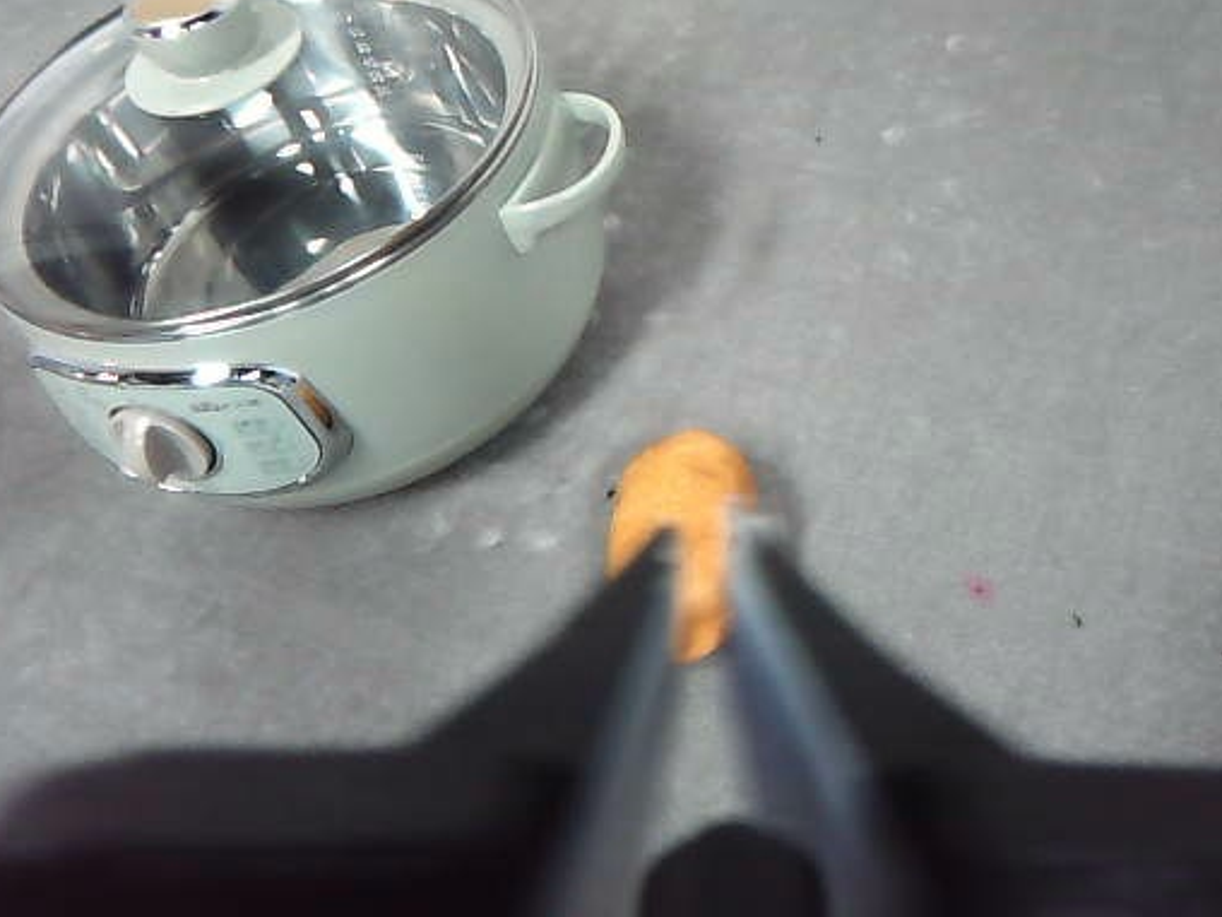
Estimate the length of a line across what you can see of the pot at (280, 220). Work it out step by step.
Actual size ≈ 24.1 cm
Opposite edges: (72, 425), (525, 22)
Apparent size = √((525 − 72)² + (425 − 22)²) = 606 px
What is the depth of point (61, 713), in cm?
44.0
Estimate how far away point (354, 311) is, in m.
0.39
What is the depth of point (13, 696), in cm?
44.8
